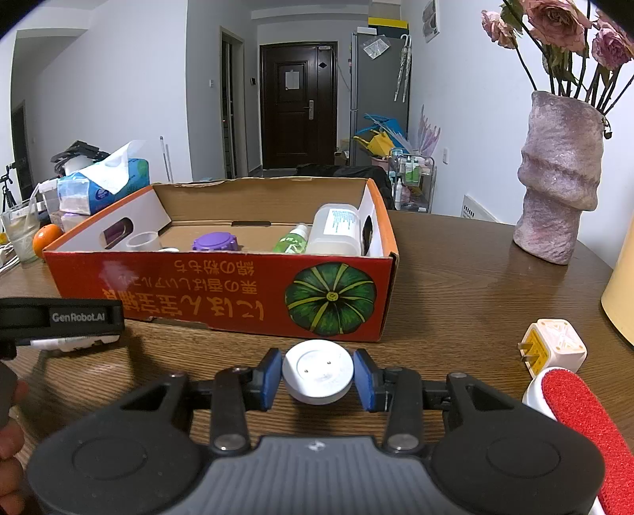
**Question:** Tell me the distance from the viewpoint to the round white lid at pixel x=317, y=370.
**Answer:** 5 in

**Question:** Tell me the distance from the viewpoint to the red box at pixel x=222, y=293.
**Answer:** 8 in

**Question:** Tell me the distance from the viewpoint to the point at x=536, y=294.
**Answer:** 11 in

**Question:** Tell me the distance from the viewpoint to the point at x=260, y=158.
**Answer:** 172 in

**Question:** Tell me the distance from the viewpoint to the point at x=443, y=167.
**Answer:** 61 in

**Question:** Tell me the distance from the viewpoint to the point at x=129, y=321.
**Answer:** 9 in

